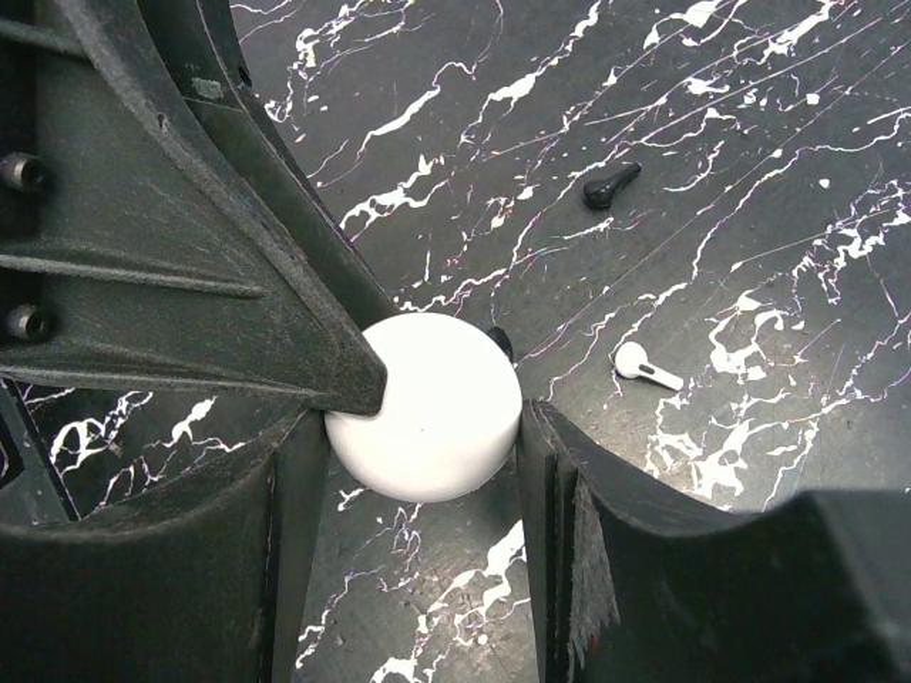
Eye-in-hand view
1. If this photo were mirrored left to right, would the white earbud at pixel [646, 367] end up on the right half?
No
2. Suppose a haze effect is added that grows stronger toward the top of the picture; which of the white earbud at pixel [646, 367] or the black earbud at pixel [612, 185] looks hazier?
The black earbud
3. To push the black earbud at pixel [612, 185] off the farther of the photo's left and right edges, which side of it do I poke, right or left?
Right
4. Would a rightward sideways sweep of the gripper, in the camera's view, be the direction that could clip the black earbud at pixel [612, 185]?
Yes
